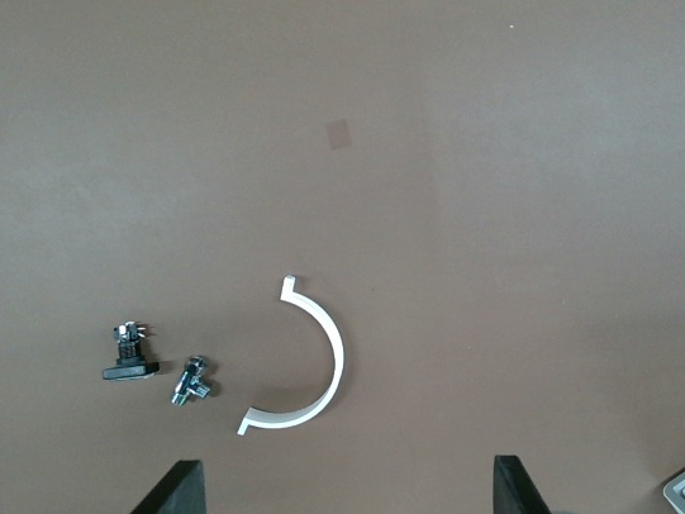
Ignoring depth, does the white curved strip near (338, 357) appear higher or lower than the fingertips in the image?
In the image, the white curved strip near (338, 357) appears higher than the fingertips.
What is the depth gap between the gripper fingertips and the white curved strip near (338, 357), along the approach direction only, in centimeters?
Something like 38.4 centimeters.
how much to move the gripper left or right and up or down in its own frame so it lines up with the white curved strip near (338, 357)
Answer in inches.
Shift 1.6 inches to the left and 2.1 inches down.
